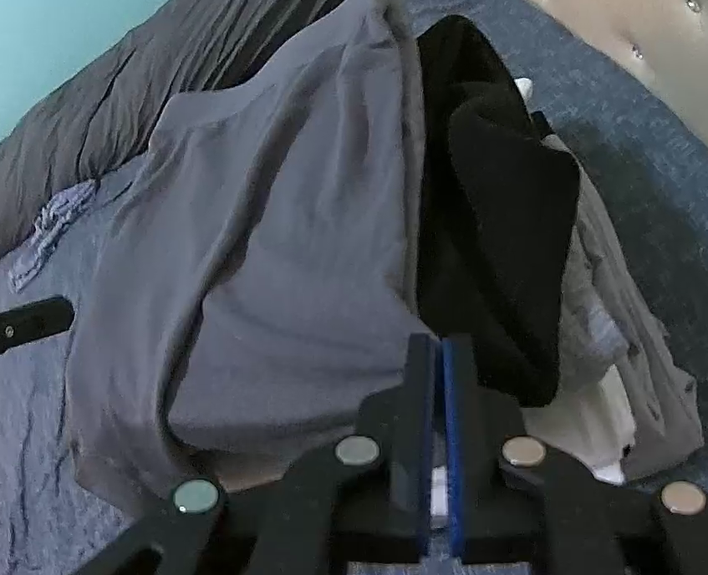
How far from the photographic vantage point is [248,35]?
84.5 cm

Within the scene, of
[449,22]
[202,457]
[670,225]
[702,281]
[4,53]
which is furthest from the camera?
[4,53]

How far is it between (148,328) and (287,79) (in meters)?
0.140

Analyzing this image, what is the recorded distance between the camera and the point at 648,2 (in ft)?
1.029

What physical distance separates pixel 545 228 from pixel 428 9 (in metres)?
0.672

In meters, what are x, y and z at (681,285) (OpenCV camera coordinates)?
(0.224, 0.004, 0.308)

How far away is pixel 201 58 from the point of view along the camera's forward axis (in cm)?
87.7

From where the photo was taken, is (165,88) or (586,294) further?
(165,88)

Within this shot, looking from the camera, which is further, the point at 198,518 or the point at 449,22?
the point at 449,22

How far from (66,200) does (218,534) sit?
1.152 meters

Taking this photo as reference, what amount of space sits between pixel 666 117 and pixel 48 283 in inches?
41.85

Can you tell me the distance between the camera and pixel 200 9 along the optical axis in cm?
86.3

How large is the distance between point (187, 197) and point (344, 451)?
202 mm

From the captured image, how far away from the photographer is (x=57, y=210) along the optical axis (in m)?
1.014

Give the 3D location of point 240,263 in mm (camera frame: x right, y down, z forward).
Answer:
(-45, -9, 202)

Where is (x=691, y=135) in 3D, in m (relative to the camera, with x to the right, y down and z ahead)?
(0.276, -0.121, 0.348)

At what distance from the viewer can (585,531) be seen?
62 millimetres

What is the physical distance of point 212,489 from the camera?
0.260 ft

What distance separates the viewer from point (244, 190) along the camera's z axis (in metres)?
0.213

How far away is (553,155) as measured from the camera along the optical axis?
6.85 inches

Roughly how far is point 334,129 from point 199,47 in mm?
817

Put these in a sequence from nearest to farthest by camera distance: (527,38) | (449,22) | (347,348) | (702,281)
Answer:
(347,348), (449,22), (702,281), (527,38)

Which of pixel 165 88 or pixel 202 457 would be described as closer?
pixel 202 457
